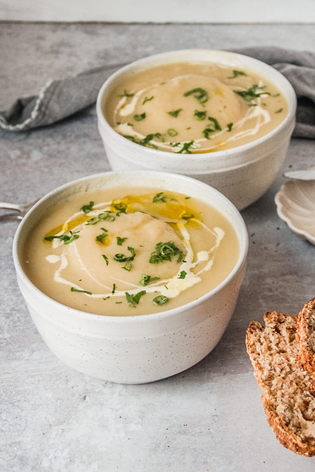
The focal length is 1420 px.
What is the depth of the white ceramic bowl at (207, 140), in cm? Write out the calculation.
Opposite edges: (97, 121), (295, 121)
Real span ≈ 12.8 cm
Span in the image = 295 - 97 = 198 px
Depth = focal length · real span / span in the image = 1420 · 12.8 / 198 = 91.8 cm
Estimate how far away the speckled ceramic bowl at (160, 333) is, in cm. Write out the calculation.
Opposite edges: (14, 267), (246, 267)
Real span ≈ 13.0 cm
Span in the image = 246 - 14 = 232 px
Depth = focal length · real span / span in the image = 1420 · 13.0 / 232 = 79.6 cm
